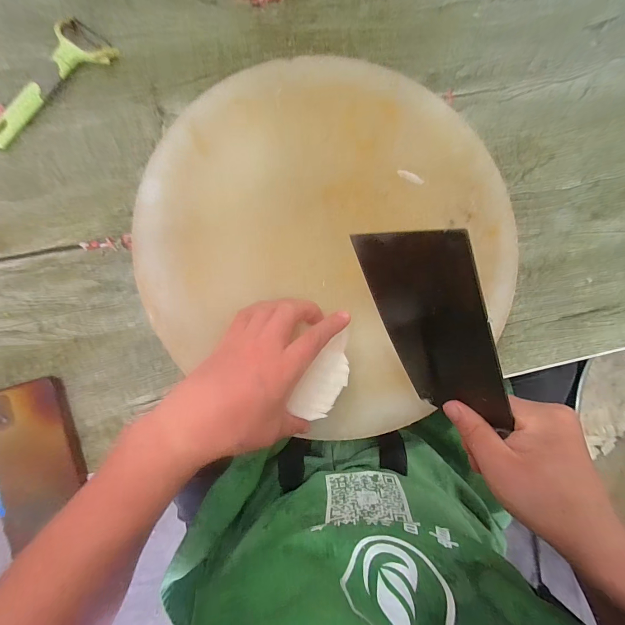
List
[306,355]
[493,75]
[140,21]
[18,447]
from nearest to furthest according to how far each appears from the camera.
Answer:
1. [306,355]
2. [18,447]
3. [140,21]
4. [493,75]

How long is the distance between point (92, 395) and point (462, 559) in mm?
357

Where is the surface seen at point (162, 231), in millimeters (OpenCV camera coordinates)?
(-147, -80, 315)

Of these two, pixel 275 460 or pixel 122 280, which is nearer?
pixel 122 280

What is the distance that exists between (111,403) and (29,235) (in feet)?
0.627

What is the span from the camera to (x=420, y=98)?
0.364m

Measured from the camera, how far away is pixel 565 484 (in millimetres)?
204

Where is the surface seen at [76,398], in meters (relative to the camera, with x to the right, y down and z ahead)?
(-0.238, 0.087, 0.325)

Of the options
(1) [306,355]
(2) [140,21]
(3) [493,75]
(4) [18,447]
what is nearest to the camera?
(1) [306,355]

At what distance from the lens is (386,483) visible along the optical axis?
0.327 meters

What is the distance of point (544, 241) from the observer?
1.332 feet

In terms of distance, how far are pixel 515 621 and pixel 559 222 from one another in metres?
0.418

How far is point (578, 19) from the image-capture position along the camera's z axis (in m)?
0.443

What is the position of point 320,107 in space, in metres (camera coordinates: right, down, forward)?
(0.009, -0.221, 0.348)

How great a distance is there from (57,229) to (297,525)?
376 millimetres

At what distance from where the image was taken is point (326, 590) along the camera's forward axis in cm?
19.4

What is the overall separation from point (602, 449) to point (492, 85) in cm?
87.9

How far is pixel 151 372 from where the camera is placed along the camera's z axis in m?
0.335

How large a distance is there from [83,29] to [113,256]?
252 millimetres

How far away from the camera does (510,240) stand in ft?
1.214

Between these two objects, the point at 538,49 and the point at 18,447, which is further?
the point at 538,49

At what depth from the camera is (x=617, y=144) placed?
43.0cm

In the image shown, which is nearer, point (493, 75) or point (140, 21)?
point (140, 21)
